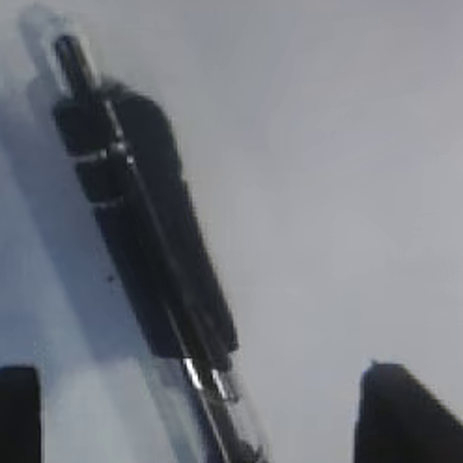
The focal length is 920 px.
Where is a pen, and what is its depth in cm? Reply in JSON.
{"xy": [114, 131], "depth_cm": 13.2}
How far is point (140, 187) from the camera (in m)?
0.135
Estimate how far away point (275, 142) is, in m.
0.148
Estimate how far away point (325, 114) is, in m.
0.150
